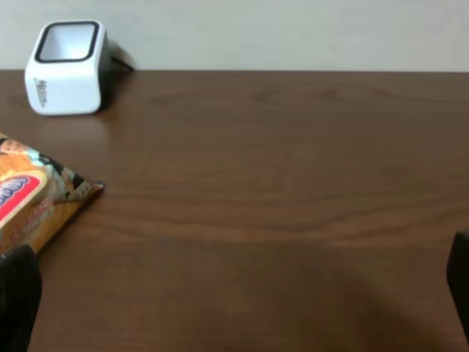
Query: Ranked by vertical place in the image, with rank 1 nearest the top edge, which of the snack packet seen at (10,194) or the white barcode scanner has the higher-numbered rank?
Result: The snack packet
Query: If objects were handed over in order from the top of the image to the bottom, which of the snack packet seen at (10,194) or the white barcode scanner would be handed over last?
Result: The snack packet
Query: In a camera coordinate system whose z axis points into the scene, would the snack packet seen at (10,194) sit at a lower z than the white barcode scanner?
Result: Yes
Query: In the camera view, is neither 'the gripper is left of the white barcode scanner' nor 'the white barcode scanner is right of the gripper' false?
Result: No
